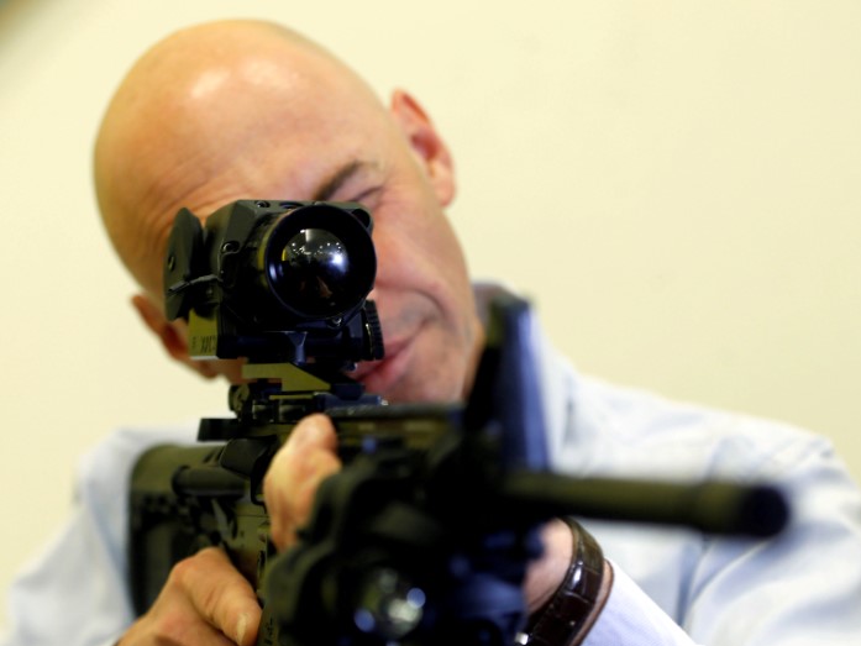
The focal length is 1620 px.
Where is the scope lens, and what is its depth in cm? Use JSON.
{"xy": [314, 269], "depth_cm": 63.7}
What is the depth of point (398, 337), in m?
0.84
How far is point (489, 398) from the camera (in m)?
0.52
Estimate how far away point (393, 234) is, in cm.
86.0
